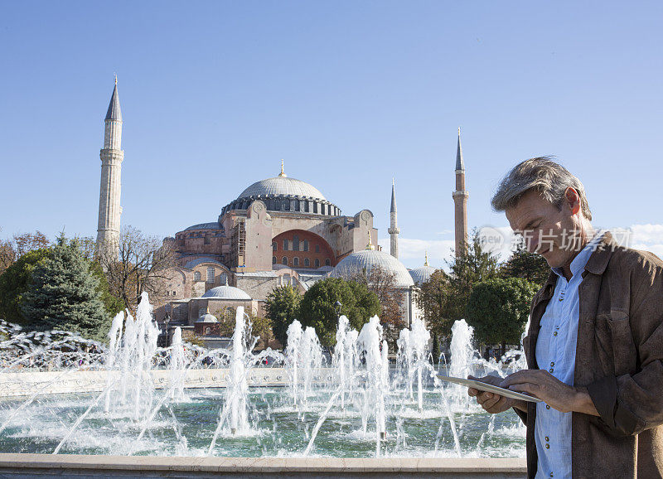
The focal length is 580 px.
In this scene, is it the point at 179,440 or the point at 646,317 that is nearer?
the point at 646,317

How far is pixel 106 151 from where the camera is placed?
1220 inches

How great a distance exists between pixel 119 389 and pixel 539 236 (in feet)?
35.0

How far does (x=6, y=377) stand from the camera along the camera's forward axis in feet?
35.8

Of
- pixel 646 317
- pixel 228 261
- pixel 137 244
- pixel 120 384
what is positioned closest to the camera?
pixel 646 317

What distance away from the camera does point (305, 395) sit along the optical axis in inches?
465

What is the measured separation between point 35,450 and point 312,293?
2040 centimetres

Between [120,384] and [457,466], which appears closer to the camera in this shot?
[457,466]

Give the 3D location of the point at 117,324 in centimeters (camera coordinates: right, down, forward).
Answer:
(-520, 206, 1398)

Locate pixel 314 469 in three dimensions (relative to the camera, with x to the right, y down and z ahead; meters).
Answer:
(-0.10, 1.35, 3.38)

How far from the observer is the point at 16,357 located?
14914 millimetres

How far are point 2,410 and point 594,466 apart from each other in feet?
32.3

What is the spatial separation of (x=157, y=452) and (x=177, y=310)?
103 feet

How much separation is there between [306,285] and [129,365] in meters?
25.7

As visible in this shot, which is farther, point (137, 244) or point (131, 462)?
point (137, 244)

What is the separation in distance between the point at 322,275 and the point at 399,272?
19.5 feet

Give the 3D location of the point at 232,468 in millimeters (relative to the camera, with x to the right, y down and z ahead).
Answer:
(-579, 1339, 3367)

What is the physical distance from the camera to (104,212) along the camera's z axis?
3102cm

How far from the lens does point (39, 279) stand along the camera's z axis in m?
17.7

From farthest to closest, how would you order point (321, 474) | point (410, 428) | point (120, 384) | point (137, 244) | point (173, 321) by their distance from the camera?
point (173, 321) → point (137, 244) → point (120, 384) → point (410, 428) → point (321, 474)

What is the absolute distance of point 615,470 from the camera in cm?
131

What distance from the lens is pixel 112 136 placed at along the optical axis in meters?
31.1

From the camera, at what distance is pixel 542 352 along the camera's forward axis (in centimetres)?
156
